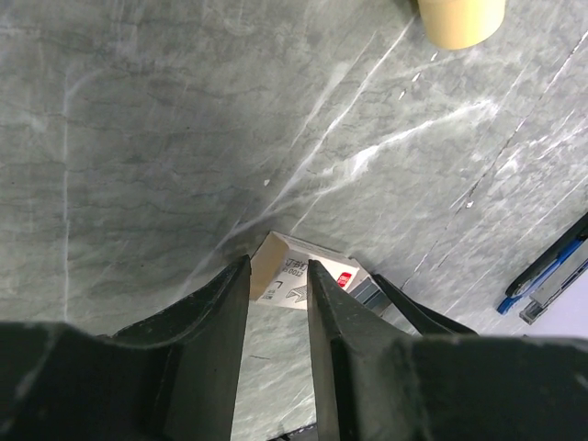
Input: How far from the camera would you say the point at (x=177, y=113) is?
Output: It's roughly 106 mm from the lens.
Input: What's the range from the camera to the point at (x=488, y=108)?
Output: I'd estimate 187 mm.
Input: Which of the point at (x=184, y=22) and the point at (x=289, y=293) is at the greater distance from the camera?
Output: It's the point at (x=289, y=293).
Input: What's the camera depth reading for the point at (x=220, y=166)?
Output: About 125 mm.
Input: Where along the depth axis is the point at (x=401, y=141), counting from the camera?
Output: 166 mm, roughly.
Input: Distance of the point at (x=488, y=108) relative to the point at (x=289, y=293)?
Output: The distance is about 141 mm.
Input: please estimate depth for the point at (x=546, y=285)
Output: Its depth is about 416 mm.
